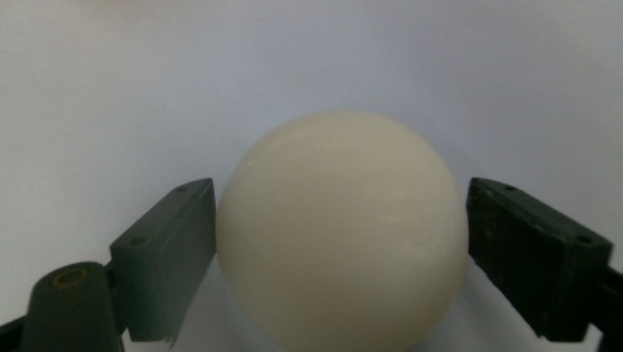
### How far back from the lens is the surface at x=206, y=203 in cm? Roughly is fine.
About 9 centimetres from the camera.

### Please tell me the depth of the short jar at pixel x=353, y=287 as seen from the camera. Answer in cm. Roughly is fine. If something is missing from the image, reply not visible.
not visible

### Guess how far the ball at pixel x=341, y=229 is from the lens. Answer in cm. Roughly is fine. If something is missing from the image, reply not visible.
Close to 7 centimetres.

